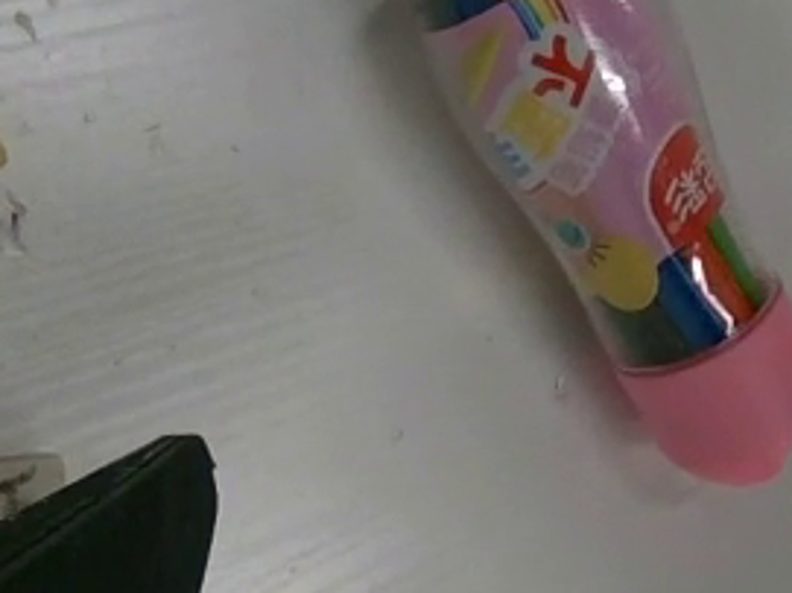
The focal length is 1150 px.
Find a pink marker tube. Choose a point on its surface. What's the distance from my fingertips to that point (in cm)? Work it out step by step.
Where the fingertips would meet: at (506, 459), depth: about 14.9 cm
Pink marker tube: at (553, 39), depth: about 21.5 cm
Forward = object depth - fingertip depth = 21.5 - 14.9 = 6.6 cm
Right of the fingertips: about 0.6 cm
Down from the fingertips: about -7.2 cm
Total distance = sqrt(forward^2 + right^2 + down^2) = sqrt(6.6^2 + 0.6^2 + (-7.2)^2) = 9.8 cm
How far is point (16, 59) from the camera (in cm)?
19.4
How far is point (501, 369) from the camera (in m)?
0.253
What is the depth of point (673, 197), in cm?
23.1
